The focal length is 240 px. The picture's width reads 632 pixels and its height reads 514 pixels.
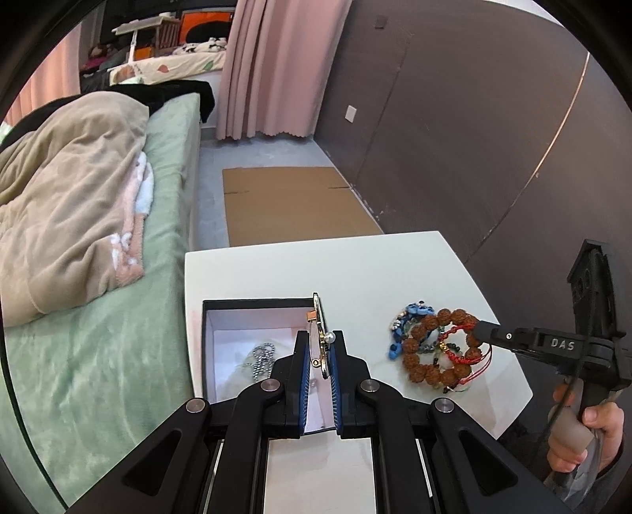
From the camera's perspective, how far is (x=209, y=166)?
1189mm

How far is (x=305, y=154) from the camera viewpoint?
148.4 centimetres

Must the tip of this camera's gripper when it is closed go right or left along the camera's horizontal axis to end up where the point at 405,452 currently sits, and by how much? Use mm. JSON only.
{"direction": "right", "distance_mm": 23}

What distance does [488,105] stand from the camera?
19.09 inches

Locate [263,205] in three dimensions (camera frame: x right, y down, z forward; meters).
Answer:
(-0.250, -0.316, 1.066)

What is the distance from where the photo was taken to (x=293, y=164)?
1363mm

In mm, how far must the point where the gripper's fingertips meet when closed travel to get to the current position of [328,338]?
19

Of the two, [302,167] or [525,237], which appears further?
[302,167]

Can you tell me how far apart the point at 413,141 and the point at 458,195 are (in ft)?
1.026

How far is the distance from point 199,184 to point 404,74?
43.97 inches

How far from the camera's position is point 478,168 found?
60.5 centimetres

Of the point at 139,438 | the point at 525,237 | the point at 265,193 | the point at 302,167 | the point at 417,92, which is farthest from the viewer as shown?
the point at 302,167

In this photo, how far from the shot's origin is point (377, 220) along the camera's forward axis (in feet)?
3.818

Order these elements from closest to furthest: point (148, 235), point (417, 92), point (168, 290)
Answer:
point (168, 290), point (148, 235), point (417, 92)

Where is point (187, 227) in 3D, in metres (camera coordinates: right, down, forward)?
(-0.286, -0.104, 0.474)

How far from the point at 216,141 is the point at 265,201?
0.783m

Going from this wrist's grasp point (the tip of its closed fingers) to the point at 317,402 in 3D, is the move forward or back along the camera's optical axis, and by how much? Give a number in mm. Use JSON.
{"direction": "forward", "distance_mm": 83}

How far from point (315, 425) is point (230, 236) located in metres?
0.847

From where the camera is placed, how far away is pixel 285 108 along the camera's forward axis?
133.9cm

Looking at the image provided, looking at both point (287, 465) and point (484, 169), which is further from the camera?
point (484, 169)

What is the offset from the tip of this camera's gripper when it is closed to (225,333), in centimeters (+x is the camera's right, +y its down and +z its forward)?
(-9.5, 2.6, 10.3)

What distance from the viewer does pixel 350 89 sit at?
1111 millimetres

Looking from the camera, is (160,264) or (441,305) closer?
(160,264)

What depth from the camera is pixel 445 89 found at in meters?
0.607

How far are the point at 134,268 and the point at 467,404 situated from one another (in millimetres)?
454

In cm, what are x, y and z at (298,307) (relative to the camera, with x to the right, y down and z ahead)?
(-1.7, 3.0, 22.0)

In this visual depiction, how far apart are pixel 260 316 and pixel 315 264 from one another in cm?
12.3
